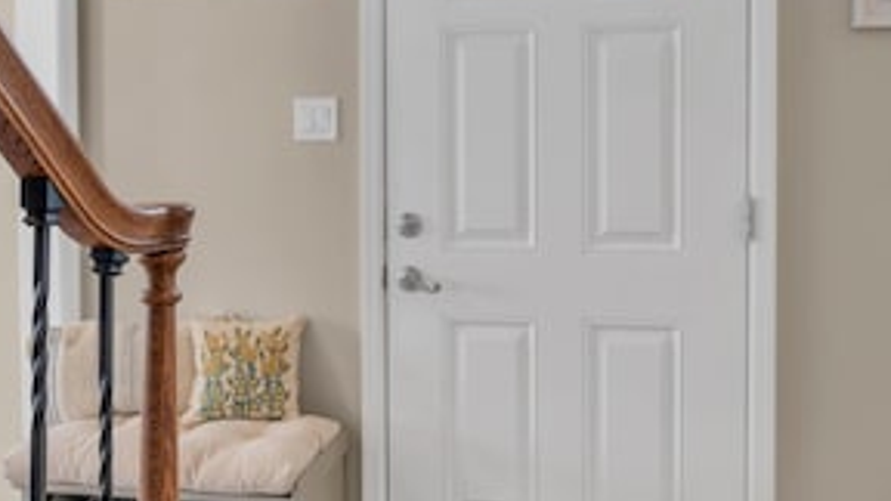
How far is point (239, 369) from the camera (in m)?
2.451
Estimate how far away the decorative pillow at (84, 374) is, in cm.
247.1
